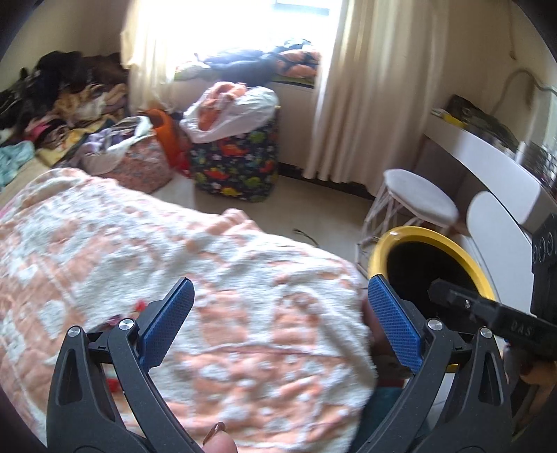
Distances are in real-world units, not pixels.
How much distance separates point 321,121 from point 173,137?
3.308 ft

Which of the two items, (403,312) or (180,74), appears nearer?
(403,312)

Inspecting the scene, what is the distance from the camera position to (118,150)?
84.7 centimetres

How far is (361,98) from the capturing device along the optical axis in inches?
37.72

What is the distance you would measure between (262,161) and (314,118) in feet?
1.376

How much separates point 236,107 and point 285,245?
80.7cm

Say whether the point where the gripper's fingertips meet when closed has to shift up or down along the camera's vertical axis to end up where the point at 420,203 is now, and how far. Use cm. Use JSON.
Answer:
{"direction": "up", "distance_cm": 9.6}

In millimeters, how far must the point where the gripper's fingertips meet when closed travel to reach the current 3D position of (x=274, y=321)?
102

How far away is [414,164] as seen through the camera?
1.138 m

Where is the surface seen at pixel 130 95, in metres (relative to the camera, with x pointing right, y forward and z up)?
(-1.096, 1.102, 0.940)

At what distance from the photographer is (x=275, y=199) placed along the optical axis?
49.82 inches

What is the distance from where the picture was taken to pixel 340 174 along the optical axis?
1.259 metres

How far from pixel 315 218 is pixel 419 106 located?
0.901 metres

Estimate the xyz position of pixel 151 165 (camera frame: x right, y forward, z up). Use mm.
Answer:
(-757, 1088, 337)

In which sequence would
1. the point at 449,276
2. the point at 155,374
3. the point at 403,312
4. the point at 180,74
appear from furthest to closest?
1. the point at 180,74
2. the point at 449,276
3. the point at 155,374
4. the point at 403,312

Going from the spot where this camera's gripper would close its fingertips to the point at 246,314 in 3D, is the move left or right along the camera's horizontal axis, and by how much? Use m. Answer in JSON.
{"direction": "left", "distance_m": 0.033}

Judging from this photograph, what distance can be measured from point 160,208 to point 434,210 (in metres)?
0.781

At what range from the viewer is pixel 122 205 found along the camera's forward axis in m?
0.290

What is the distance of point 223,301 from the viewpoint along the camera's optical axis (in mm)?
214

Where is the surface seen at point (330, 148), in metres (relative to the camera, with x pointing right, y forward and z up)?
(0.296, 1.149, 0.414)

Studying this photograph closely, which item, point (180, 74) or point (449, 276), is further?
point (180, 74)

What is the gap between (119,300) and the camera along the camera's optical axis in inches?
7.15

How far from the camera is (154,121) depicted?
44.92 inches

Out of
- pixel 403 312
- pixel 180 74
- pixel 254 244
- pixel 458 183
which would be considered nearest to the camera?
pixel 403 312

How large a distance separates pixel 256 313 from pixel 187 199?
109.9 centimetres

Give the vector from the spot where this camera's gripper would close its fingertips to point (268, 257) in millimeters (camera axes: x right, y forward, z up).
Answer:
(-12, 143, -11)
